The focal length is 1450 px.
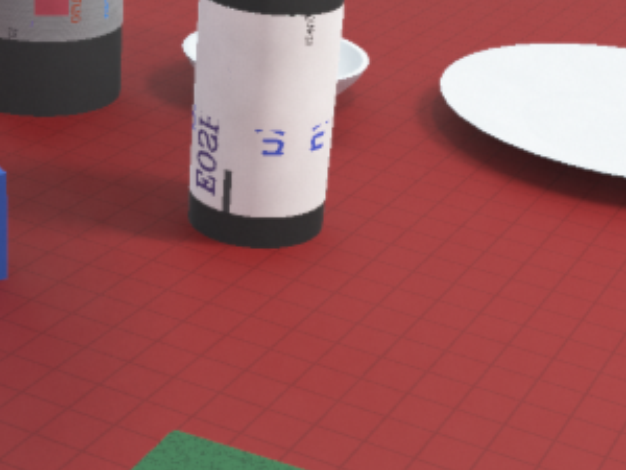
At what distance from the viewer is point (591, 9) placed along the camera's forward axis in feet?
3.425

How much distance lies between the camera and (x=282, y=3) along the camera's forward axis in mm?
589

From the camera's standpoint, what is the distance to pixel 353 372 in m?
0.544

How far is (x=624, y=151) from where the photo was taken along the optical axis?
2.538ft

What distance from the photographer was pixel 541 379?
552mm

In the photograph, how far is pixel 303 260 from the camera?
0.628 m
